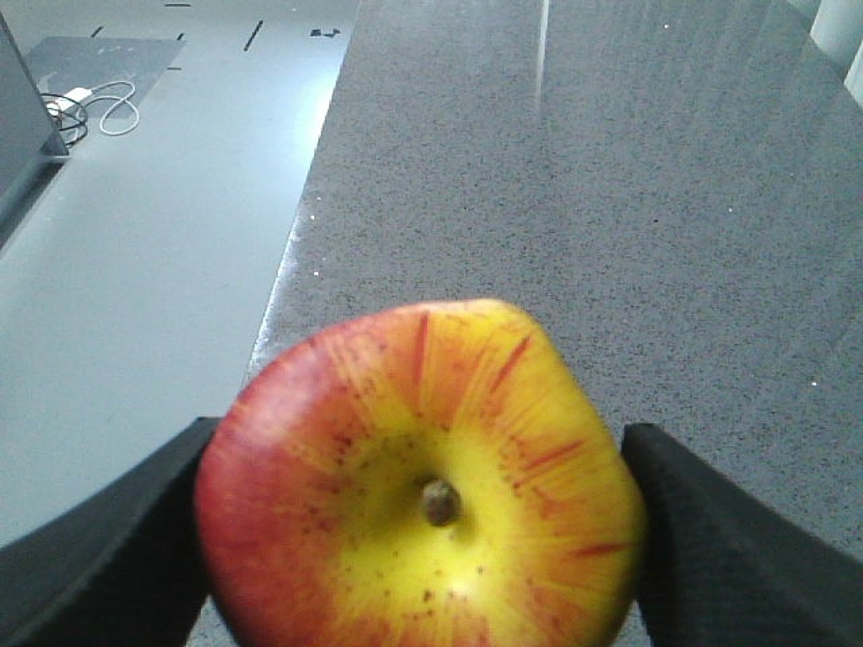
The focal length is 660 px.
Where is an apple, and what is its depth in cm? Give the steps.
Position in the image: (414, 484)
Opposite edges: (198, 473), (629, 473)
Size in pixels = 629 - 198 = 431 px
True size: about 6.2 cm
Depth = focal length * true size / size in pixels = 660 * 6.2 / 431 = 9.5 cm
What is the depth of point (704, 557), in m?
0.085
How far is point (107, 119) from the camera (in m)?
2.454
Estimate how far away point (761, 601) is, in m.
0.071
